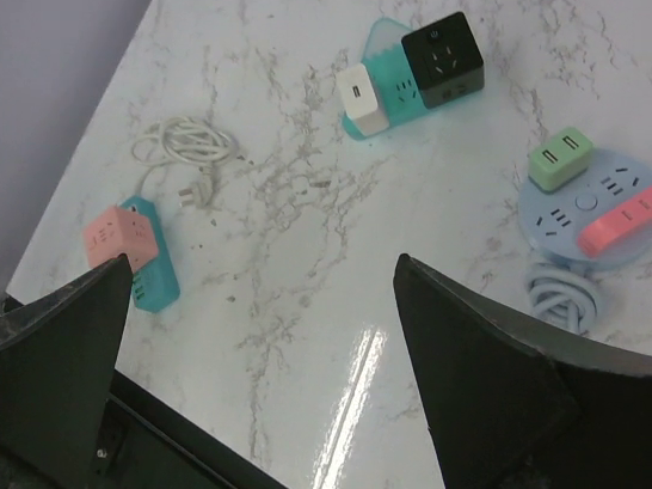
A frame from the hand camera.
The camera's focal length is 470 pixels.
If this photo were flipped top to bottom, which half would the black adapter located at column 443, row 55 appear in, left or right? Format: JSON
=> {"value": "right"}
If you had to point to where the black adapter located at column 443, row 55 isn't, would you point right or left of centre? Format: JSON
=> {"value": "left"}
